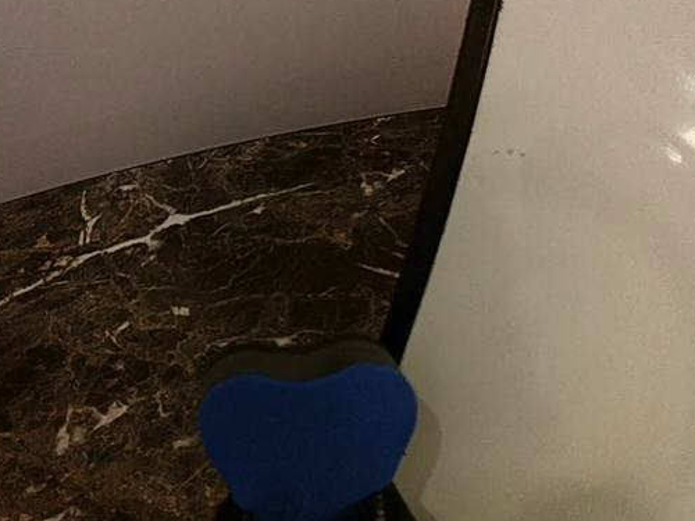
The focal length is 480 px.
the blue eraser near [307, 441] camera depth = 78 mm.
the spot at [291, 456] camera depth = 78 mm.
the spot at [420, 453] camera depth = 105 mm.
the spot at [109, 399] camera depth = 212 mm.
